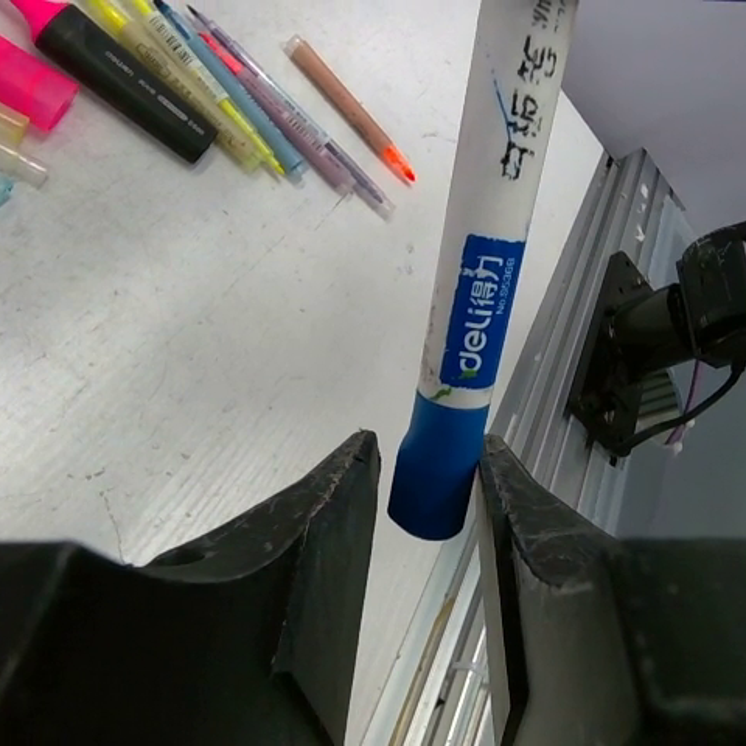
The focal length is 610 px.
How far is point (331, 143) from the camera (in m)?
0.35
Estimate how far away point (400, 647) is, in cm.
28.8
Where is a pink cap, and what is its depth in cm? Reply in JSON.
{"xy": [19, 81], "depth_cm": 23.3}
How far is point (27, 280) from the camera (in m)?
0.23
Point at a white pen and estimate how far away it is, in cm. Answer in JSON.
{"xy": [496, 201], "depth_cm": 10.0}
